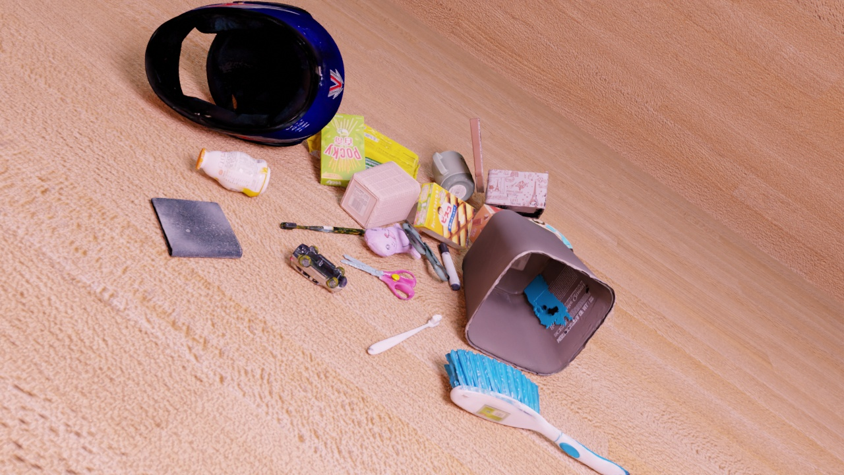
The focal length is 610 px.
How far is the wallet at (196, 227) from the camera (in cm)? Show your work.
Opposite edges: (151, 199), (241, 255)
Actual span across the view ≈ 14.7 cm
Apparent span = √((241 − 151)² + (255 − 199)²) = 106 px
Depth = focal length × actual span / apparent span = 610 × 14.7 / 106 = 84.6 cm
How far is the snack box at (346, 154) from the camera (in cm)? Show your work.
Opposite edges: (342, 113), (341, 186)
Actual span across the view ≈ 14.0 cm
Apparent span = √((342 − 341)² + (186 − 113)²) = 73 px
Depth = focal length × actual span / apparent span = 610 × 14.0 / 73 = 117.0 cm
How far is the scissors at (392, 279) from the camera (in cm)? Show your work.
Opposite edges: (344, 254), (412, 298)
Actual span across the view ≈ 12.9 cm
Apparent span = √((412 − 344)² + (298 − 254)²) = 81 px
Depth = focal length × actual span / apparent span = 610 × 12.9 / 81 = 97.1 cm
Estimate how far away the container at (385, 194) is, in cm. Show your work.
Opposite edges: (343, 196), (419, 195)
Actual span across the view ≈ 13.9 cm
Apparent span = √((419 − 343)² + (196 − 195)²) = 76 px
Depth = focal length × actual span / apparent span = 610 × 13.9 / 76 = 111.6 cm
